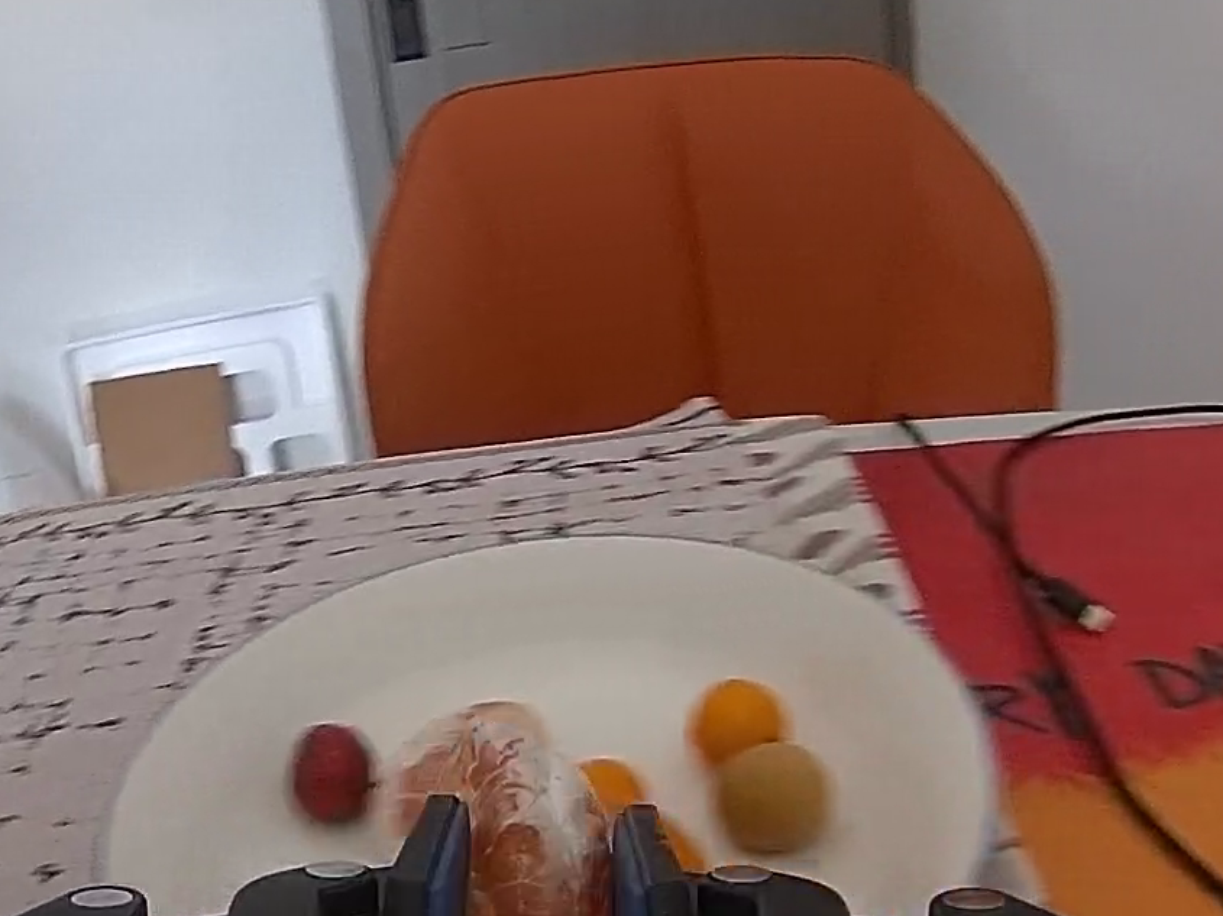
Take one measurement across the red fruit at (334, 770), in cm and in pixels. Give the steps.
Real size ≈ 2.7 cm
Opposite edges: (334, 724), (334, 827)
Apparent size = 827 − 724 = 103 px
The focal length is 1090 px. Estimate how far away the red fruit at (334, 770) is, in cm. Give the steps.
Depth = focal length × real size ÷ apparent size = 1090 × 2.7 ÷ 103 = 28.6 cm
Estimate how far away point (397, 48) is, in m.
1.473
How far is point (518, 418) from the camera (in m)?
0.697
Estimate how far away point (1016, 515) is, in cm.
39.6
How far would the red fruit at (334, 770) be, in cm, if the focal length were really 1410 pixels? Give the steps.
Depth = focal length × real size ÷ apparent size = 1410 × 2.7 ÷ 103 = 37.0 cm
